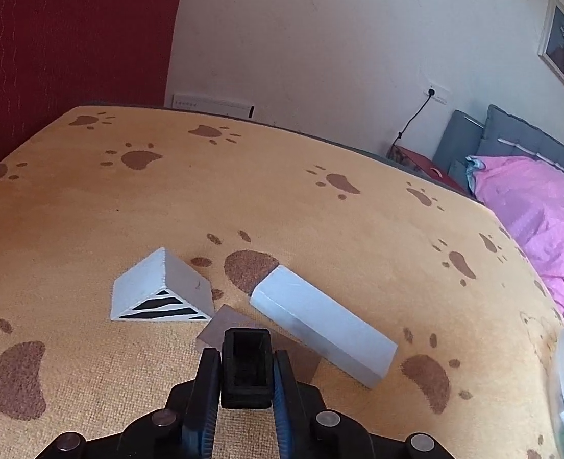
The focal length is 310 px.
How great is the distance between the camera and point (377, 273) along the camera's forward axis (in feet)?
0.81

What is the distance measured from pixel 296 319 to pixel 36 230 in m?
0.19

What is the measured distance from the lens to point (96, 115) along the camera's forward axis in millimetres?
356

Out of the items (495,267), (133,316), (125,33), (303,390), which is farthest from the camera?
(125,33)

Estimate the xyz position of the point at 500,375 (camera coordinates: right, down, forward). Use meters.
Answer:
(0.192, 0.111, 0.199)

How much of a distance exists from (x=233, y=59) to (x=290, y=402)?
5.125 ft

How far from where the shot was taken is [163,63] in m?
1.14

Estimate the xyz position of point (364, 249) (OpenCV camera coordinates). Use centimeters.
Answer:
(7.1, 1.6, 26.5)

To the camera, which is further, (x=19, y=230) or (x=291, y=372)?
(x=19, y=230)

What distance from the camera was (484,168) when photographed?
140.2cm

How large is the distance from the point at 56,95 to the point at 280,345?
1.520 feet

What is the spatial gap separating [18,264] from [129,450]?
0.16 metres

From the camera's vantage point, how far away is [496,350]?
221 millimetres

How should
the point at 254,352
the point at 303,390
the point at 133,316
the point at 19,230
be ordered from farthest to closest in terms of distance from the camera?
the point at 19,230
the point at 133,316
the point at 254,352
the point at 303,390

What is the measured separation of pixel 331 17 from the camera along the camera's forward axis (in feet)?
4.17

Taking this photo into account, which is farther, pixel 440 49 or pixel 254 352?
pixel 440 49

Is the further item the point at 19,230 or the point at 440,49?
the point at 440,49

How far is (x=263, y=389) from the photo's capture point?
100mm

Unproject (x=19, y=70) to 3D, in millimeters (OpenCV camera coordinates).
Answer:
(-294, -208, 239)

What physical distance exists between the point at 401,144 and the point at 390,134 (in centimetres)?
9.7

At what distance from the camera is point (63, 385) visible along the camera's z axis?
0.11 m

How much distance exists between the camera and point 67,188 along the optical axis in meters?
0.22

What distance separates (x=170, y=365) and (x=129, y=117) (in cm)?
34.8
